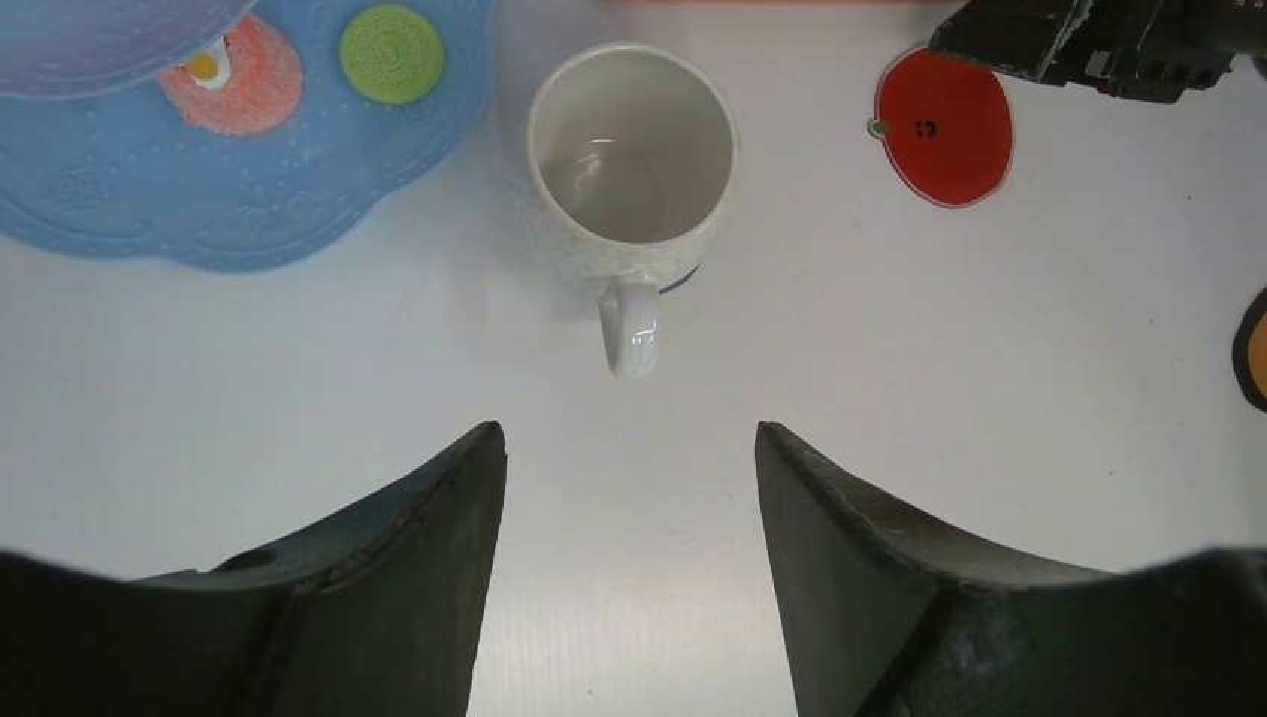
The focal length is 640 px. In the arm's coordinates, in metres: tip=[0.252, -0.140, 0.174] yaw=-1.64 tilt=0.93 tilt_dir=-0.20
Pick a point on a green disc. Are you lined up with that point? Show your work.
Green disc: pixel (389, 45)
Going straight down, the gripper lands at: (575, 409)
Offset right in the picture ≈ -0.085 m
Offset up in the picture ≈ 0.167 m
Picture right, in the arm's axes = (cos(yaw), sin(yaw)) = (cos(-1.64), sin(-1.64)) = (-0.069, -0.998)
Picture up, in the arm's axes = (-sin(yaw), cos(yaw)) = (0.998, -0.069)
Move = offset right · picture right + offset up · picture up = -0.085 · (-0.069, -0.998) + 0.167 · (0.998, -0.069) = (0.173, 0.073) m
New position = tip + move = (0.252, -0.140) + (0.173, 0.073) = (0.425, -0.067) m
Length of the move = √(0.173² + 0.073²) = 0.188 m
Lined up (within 0.02 m)? 0.188 ≥ 0.02, so no
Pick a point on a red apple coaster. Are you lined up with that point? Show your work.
Red apple coaster: pixel (943, 115)
Going straight down, the gripper lands at: (575, 409)
Offset right in the picture ≈ 0.200 m
Offset up in the picture ≈ 0.157 m
Picture right, in the arm's axes = (cos(yaw), sin(yaw)) = (cos(-1.64), sin(-1.64)) = (-0.069, -0.998)
Picture up, in the arm's axes = (-sin(yaw), cos(yaw)) = (0.998, -0.069)
Move = offset right · picture right + offset up · picture up = 0.200 · (-0.069, -0.998) + 0.157 · (0.998, -0.069) = (0.143, -0.210) m
New position = tip + move = (0.252, -0.140) + (0.143, -0.210) = (0.395, -0.350) m
Length of the move = √(0.143² + (-0.210)²) = 0.254 m
Lined up (within 0.02 m)? 0.254 ≥ 0.02, so no
